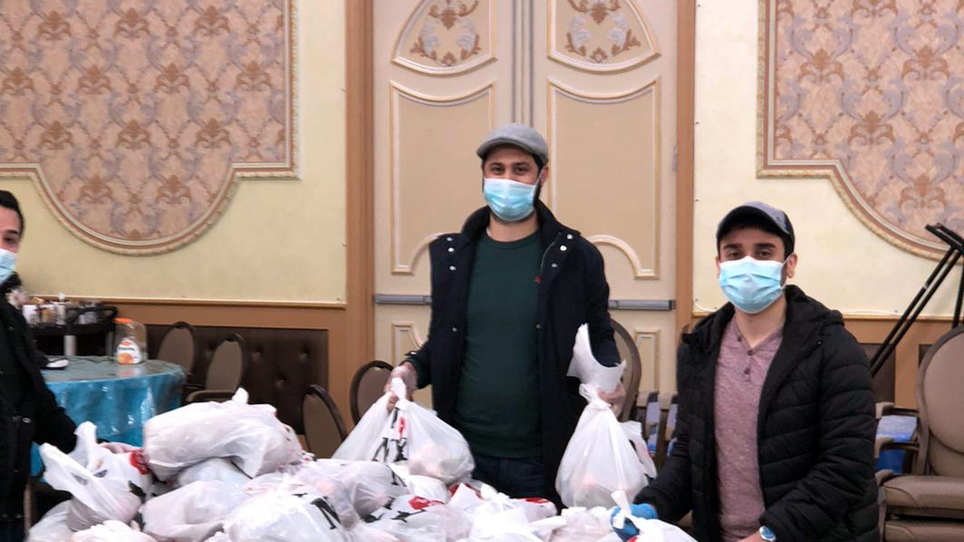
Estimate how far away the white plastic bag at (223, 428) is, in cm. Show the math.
Opposite edges: (149, 469), (288, 426)
Physical span ≈ 28.6 cm
Span in pixels = √((288 − 149)² + (469 − 426)²) = 145 px
Focal length ≈ 1730 px
Depth = focal length × physical span ÷ span in pixels = 1730 × 28.6 ÷ 145 = 341.2 cm
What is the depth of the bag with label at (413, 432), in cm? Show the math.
Opposite edges: (376, 401), (470, 480)
Physical span ≈ 25.9 cm
Span in pixels = √((470 − 376)² + (480 − 401)²) = 123 px
Depth = focal length × physical span ÷ span in pixels = 1730 × 25.9 ÷ 123 = 364.3 cm
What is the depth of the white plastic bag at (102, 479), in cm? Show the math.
Opposite edges: (46, 444), (126, 524)
Physical span ≈ 22.2 cm
Span in pixels = √((126 − 46)² + (524 − 444)²) = 113 px
Depth = focal length × physical span ÷ span in pixels = 1730 × 22.2 ÷ 113 = 339.9 cm
